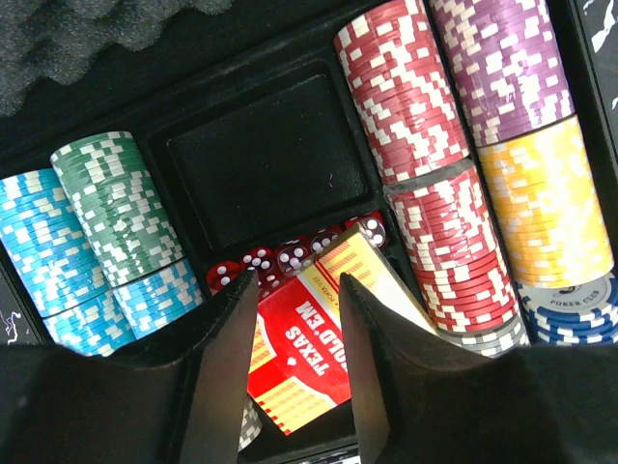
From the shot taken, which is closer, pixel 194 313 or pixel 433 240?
pixel 194 313

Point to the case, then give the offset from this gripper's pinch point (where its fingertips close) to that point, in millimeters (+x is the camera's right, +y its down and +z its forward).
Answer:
(251,156), offset (-25, -60, 51)

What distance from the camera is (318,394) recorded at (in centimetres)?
18.0

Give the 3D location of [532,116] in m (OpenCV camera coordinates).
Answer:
(0.091, -0.047, 0.147)

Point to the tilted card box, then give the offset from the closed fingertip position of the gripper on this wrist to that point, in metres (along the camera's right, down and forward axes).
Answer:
(309,358), offset (0.005, 0.039, 0.025)

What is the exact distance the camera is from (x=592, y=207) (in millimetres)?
154

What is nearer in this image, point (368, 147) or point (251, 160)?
point (368, 147)

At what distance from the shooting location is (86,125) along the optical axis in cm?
17.1

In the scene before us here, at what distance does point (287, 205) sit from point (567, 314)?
14.1 centimetres

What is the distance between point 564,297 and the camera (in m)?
0.17

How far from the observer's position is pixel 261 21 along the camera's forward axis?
0.509 feet

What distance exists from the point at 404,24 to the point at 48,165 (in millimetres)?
174

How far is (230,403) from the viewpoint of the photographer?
0.10m

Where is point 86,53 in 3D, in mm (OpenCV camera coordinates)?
(-85, -72, 148)

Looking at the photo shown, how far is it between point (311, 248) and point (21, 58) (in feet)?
0.45

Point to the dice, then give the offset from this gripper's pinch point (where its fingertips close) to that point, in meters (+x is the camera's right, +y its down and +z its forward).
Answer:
(280,259), offset (-0.009, -0.006, 0.039)

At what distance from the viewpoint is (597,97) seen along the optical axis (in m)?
0.15

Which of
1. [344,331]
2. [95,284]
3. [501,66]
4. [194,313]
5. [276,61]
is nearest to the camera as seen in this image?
[194,313]

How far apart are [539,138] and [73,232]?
0.21 meters

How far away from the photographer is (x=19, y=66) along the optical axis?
5.78 inches
